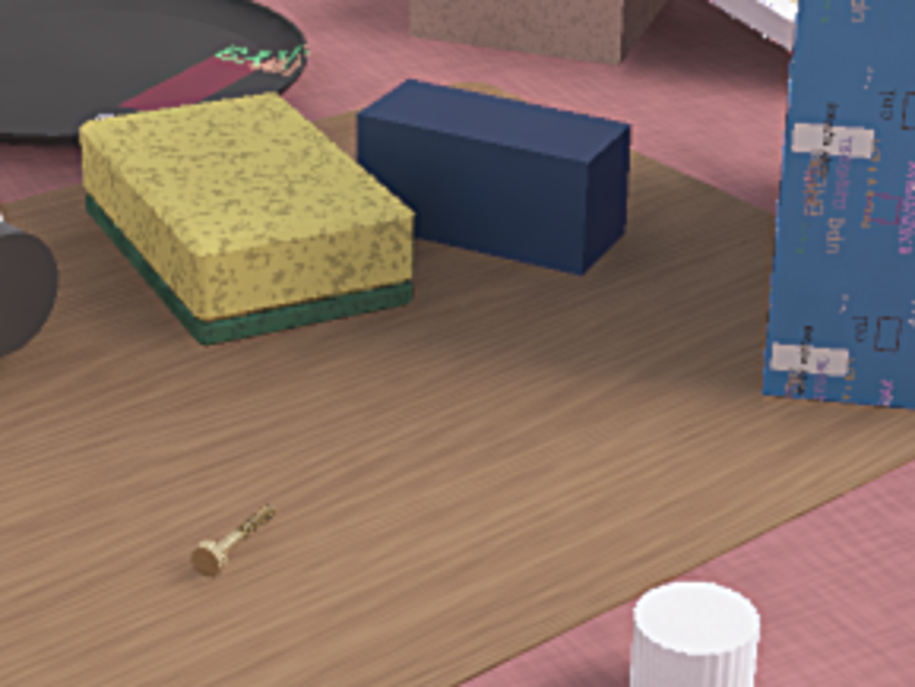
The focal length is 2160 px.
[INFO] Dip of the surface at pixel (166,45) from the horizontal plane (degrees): 0°
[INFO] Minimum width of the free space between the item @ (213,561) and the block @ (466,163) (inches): 5.5 in
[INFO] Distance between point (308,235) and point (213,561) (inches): 4.5 in
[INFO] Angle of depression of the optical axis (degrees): 28°
